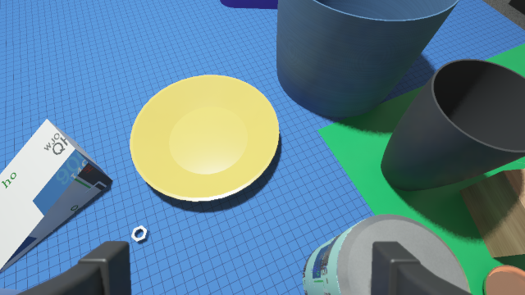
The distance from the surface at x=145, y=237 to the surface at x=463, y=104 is 0.319 m.
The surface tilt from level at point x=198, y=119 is 0 deg.
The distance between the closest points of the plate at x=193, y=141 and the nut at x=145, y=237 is 0.037 m.
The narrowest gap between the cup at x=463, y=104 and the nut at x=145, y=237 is 0.245 m.
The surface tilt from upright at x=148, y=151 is 58 deg.
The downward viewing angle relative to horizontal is 62 deg.
